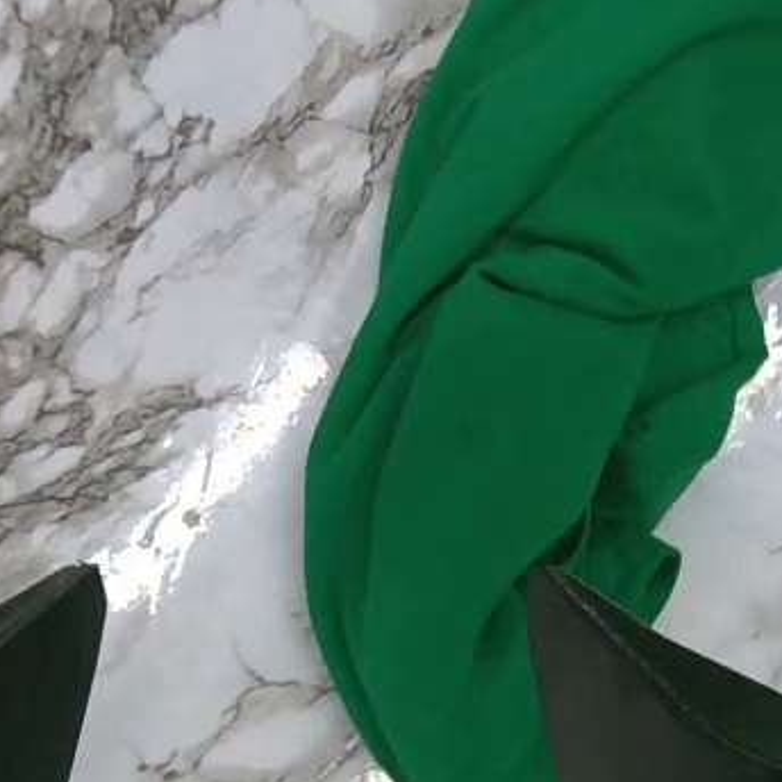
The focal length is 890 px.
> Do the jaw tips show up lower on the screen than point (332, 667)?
No
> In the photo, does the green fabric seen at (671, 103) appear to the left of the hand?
No
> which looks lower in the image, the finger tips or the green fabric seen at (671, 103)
The finger tips
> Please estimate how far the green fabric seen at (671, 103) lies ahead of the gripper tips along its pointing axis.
0.168 meters
